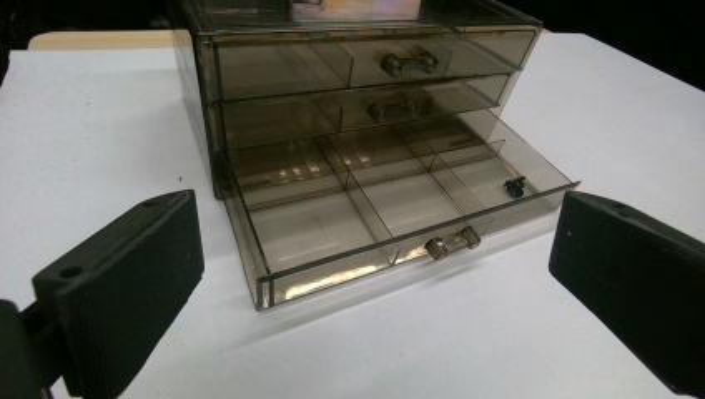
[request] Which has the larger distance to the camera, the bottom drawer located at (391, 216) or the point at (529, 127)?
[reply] The point at (529, 127)
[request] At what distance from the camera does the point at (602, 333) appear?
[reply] 20.7 cm
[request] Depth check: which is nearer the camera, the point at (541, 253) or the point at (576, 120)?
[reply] The point at (541, 253)
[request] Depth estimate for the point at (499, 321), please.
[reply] 20.2 cm
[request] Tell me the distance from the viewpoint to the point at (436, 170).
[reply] 28.6 cm
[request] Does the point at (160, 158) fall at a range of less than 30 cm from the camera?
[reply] Yes
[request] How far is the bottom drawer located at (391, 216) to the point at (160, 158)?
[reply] 16.3 cm
